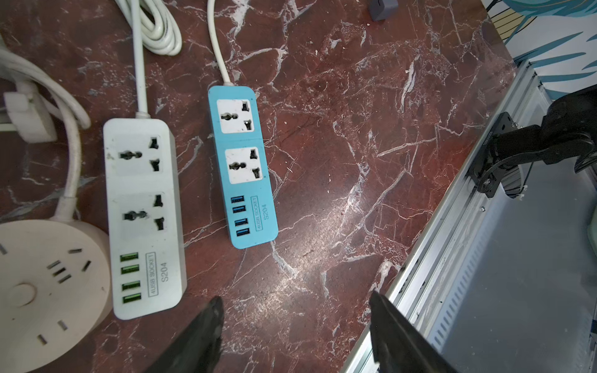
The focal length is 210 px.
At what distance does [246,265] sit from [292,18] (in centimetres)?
31.7

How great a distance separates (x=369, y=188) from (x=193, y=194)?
236 mm

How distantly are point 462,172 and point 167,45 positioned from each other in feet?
1.622

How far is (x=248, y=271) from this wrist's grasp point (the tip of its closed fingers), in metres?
0.157

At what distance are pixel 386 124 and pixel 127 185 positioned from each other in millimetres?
346

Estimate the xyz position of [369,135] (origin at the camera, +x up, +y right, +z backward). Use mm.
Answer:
(73, 112, -324)

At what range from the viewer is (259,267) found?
0.242 m

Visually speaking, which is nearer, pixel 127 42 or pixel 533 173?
pixel 127 42

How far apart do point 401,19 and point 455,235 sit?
0.379 m

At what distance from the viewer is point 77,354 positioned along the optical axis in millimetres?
178

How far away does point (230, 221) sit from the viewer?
0.682 ft

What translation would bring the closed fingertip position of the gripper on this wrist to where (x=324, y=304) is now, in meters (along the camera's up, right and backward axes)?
(-0.090, 0.034, -0.169)

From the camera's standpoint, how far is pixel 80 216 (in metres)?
0.189

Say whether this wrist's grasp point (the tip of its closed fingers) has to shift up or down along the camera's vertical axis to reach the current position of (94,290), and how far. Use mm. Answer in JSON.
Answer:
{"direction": "down", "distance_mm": 27}

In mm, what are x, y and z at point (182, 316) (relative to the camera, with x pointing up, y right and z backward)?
(-122, -115, -208)

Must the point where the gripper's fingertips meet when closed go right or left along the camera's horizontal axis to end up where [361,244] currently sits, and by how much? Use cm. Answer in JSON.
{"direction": "right", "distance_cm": 9.0}

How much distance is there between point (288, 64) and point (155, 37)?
0.153 m

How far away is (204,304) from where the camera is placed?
217mm

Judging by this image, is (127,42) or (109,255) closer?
(109,255)

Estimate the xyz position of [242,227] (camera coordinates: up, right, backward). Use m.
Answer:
(-0.039, -0.056, -0.211)

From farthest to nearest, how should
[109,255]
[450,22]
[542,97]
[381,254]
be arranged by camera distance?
[542,97] > [450,22] > [381,254] > [109,255]

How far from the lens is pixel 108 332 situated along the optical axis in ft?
0.611

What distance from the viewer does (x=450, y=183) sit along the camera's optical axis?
0.380 m

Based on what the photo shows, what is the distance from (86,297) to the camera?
162mm

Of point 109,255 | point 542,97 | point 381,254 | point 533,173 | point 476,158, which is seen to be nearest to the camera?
point 109,255

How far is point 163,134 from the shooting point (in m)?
0.194

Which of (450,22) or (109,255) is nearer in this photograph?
(109,255)
